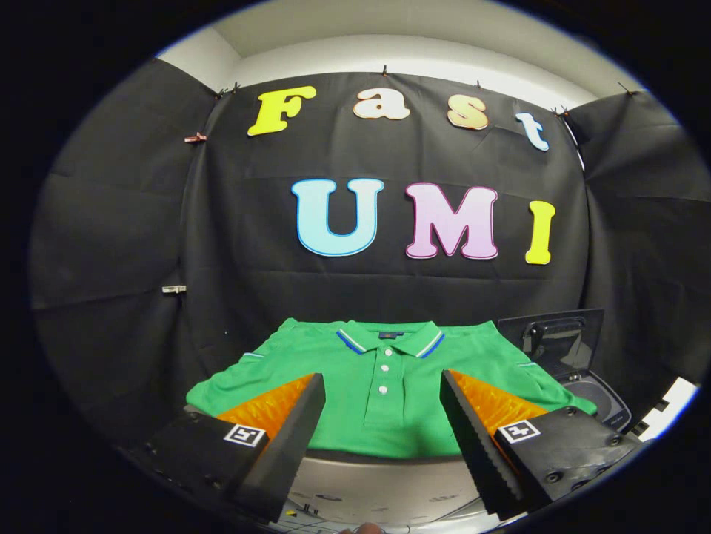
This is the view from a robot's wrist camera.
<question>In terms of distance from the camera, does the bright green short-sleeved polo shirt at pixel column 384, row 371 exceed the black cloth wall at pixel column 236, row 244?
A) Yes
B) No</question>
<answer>B)</answer>
